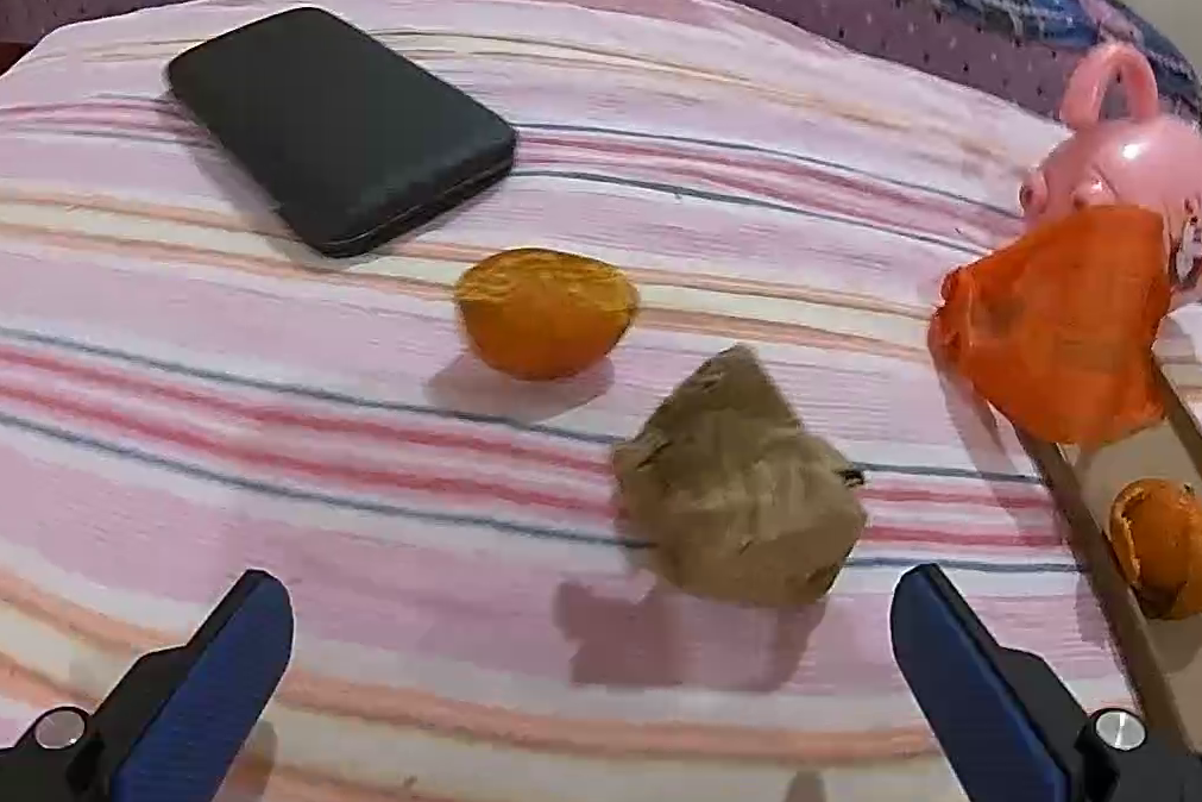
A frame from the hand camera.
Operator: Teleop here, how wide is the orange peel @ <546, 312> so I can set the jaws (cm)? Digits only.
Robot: 4.3
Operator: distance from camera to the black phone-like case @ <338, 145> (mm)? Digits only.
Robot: 221
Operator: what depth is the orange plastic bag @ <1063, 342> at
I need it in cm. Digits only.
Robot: 15.9
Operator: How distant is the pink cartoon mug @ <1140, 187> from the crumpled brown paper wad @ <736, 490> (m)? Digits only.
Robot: 0.190
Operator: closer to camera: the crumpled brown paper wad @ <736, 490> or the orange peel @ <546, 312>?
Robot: crumpled brown paper wad
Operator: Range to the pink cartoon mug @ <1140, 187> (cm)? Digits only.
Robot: 18.8
